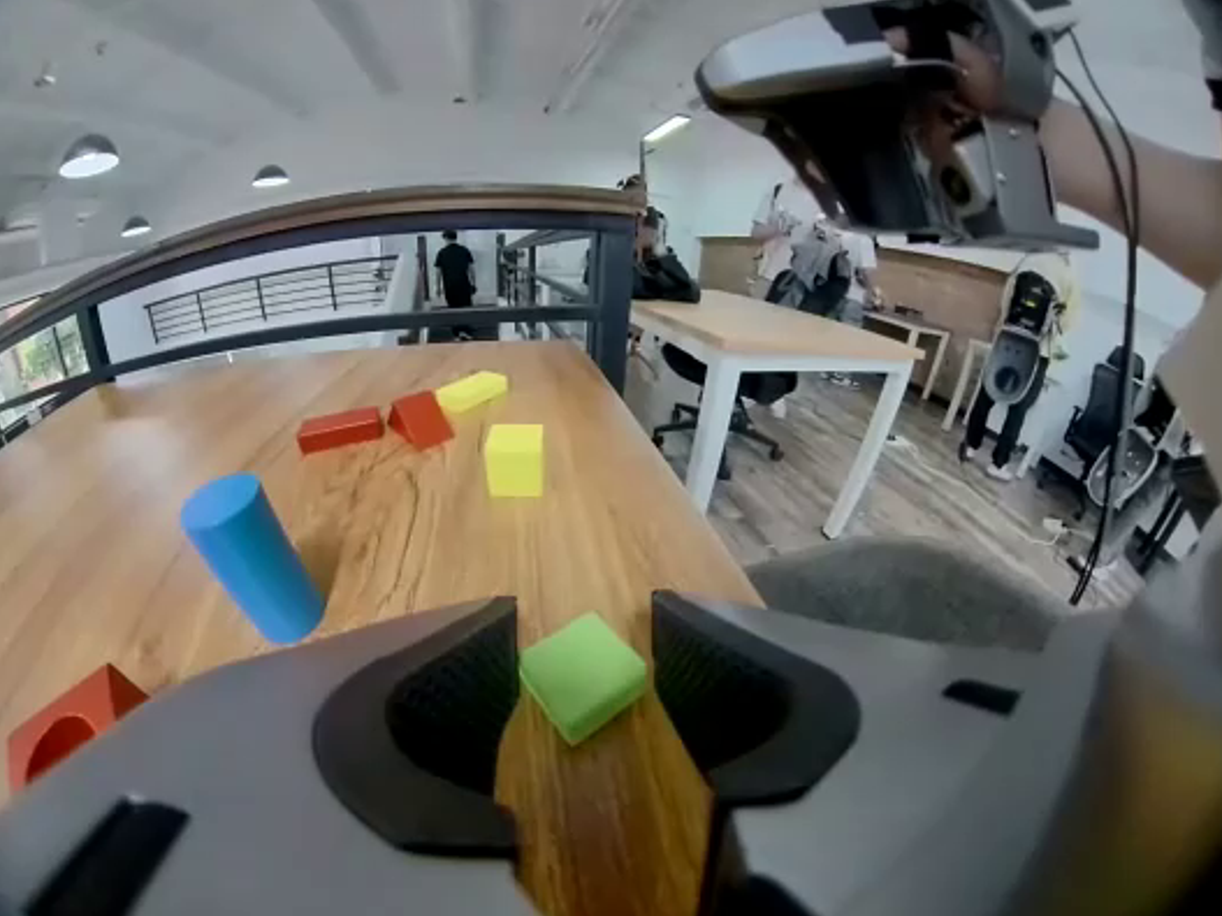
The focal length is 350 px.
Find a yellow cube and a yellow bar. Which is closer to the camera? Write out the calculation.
Yellow cube: pixel (511, 460), depth ≈ 17.9 cm
Yellow bar: pixel (467, 390), depth ≈ 29.0 cm
Compare the depths: 17.9 < 29.0
Closer: yellow cube
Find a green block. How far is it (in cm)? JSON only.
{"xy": [580, 673], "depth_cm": 9.2}
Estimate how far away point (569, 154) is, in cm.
427.8
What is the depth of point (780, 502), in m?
1.393
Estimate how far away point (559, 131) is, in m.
4.061
